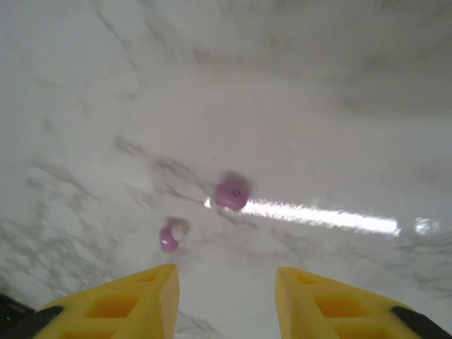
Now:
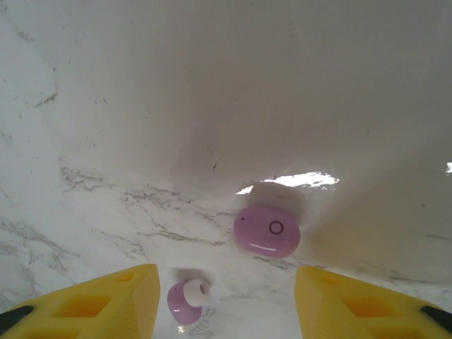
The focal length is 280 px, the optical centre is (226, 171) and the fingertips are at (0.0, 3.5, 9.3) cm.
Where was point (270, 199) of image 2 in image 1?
[236, 180]
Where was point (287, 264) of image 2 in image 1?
[237, 221]
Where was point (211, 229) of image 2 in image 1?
[200, 193]
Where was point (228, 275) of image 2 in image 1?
[201, 224]
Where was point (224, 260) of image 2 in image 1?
[201, 214]
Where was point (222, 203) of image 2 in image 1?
[211, 178]
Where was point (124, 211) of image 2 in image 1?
[149, 172]
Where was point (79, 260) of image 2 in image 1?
[96, 202]
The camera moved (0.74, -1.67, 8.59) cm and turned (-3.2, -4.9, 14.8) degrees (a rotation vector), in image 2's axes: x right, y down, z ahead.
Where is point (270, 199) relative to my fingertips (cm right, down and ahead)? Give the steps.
Match in image 1: (236, 180)
Lens distortion: small
Corrected for the turn = (236, 180) rotated by (3.2, 4.9, -14.8) degrees = (260, 159)
Parallax in y = 159 - 199 = -40 px
Pixels from centre = 159 - 171 = -12 px
Depth = (focal length * move down - pixels from centre * move ahead) / parallax = (280 * (-1.67) - (-12) * 8.59) / (-40) = (-467.6 - (-103.08)) / (-40) = -364.52 / (-40) = 9.1 cm
Right of the camera = (x - centre x) * depth / focal length = (270 - 226) * 9.1 / 280 = 1.4 cm
Down from the camera = (y - centre y) * depth / focal length = (199 - 171) * 9.1 / 280 = 0.9 cm
Offset = (right, down, depth) - fingertips = (1.4, 0.9, 9.1) - (0.0, 3.5, 9.3) = (1.4, -2.6, -0.2) cm
Would the fingertips close on that exact spot? no
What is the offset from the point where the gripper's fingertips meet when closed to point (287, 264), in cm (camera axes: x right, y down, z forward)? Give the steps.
Match in image 1: (237, 221)
Lens distortion: small
Corrected for the turn = (237, 221) rotated by (3.2, 4.9, -14.8) degrees = (271, 198)
Parallax in y = 198 - 264 = -66 px
Pixels from centre = 198 - 171 = 27 px
Depth = (focal length * move down - pixels from centre * move ahead) / parallax = (280 * (-1.67) - 27 * 8.59) / (-66) = (-467.6 - 231.93) / (-66) = -699.53 / (-66) = 10.6 cm
Right of the camera = (x - centre x) * depth / focal length = (287 - 226) * 10.6 / 280 = 2.3 cm
Down from the camera = (y - centre y) * depth / focal length = (264 - 171) * 10.6 / 280 = 3.5 cm
Offset = (right, down, depth) - fingertips = (2.3, 3.5, 10.6) - (0.0, 3.5, 9.3) = (2.3, 0.0, 1.3) cm
Would the fingertips close on that exact spot? maybe
